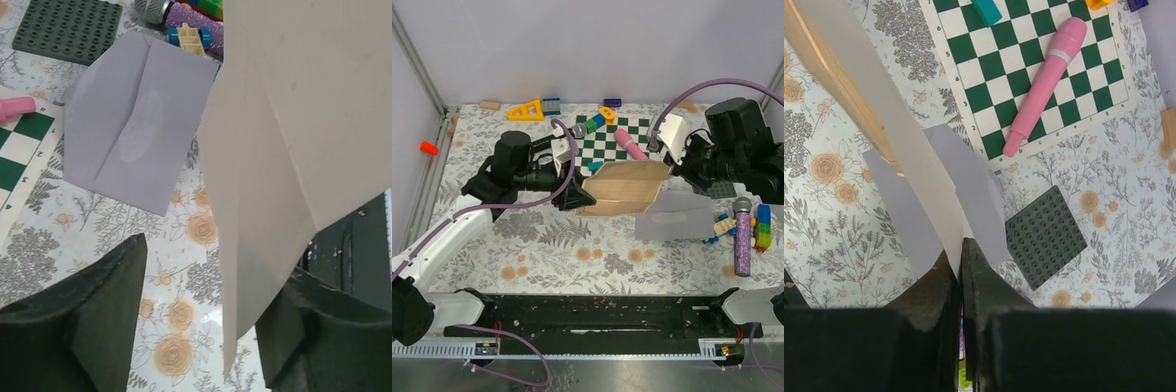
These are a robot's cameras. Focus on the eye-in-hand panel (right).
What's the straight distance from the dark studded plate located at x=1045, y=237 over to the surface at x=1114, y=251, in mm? 159 millimetres.
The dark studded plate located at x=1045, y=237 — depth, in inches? 23.4 inches.
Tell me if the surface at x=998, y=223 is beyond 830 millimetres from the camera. Nope.
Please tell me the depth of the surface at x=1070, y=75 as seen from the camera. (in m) 0.592 metres.
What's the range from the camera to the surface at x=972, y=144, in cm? 53.5 centimetres.
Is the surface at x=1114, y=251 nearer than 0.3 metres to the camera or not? Nope.
